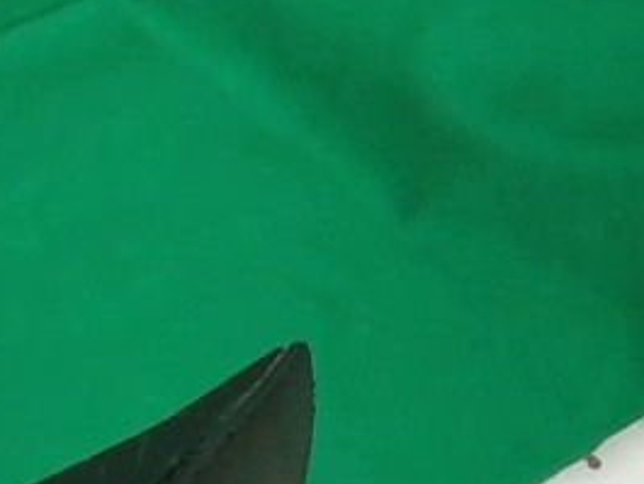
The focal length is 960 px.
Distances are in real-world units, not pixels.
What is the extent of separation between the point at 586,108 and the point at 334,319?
0.321ft

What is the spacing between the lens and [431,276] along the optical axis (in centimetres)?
25.9

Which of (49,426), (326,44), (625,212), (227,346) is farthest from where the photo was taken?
(49,426)

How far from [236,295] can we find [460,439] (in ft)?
0.257

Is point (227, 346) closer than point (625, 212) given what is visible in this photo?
No

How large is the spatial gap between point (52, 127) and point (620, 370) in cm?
18.3

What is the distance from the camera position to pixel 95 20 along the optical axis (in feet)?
0.957

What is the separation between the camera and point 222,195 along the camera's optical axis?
28.7cm

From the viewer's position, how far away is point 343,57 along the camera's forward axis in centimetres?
25.3

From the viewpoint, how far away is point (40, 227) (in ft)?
1.047

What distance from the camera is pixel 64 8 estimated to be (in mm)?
296

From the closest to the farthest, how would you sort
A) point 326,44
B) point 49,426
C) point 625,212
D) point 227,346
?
1. point 625,212
2. point 326,44
3. point 227,346
4. point 49,426

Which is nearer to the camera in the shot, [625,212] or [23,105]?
[625,212]

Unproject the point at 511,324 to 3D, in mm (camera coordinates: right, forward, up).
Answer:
(50, 251, -22)

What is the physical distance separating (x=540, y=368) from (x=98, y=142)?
14.7 cm

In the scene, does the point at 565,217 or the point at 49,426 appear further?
the point at 49,426

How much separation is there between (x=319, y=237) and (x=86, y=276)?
83mm

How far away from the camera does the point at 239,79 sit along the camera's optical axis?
25.8 centimetres

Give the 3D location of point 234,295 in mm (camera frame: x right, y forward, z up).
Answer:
(-25, 292, -16)

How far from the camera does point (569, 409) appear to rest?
0.250 meters

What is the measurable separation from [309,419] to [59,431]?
208 millimetres

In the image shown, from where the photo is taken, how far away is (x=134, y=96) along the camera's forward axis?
0.292 metres

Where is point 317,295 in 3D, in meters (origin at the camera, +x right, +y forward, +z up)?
(-0.001, 0.279, -0.015)
